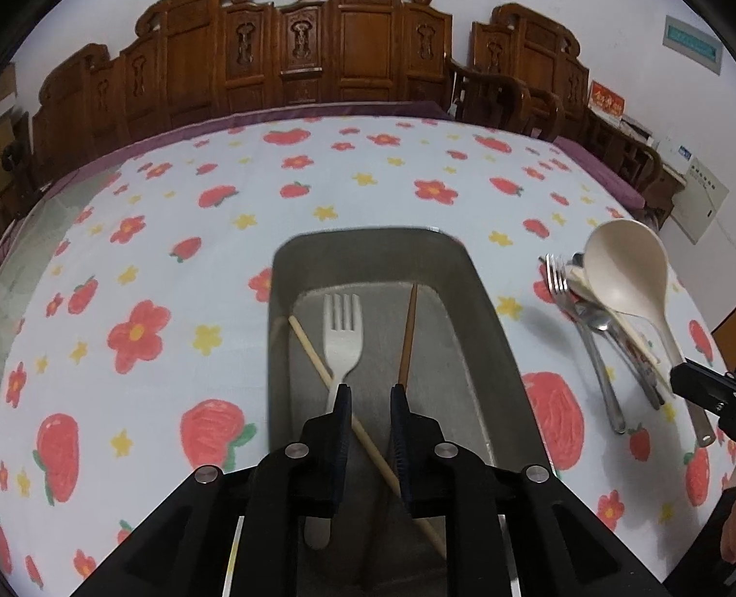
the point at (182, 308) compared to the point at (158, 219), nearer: point at (182, 308)
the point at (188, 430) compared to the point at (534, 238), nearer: point at (188, 430)
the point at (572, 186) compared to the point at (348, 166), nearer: point at (348, 166)
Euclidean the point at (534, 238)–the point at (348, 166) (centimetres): 24.5
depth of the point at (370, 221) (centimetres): 28.5
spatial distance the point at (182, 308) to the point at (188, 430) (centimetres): 10.2
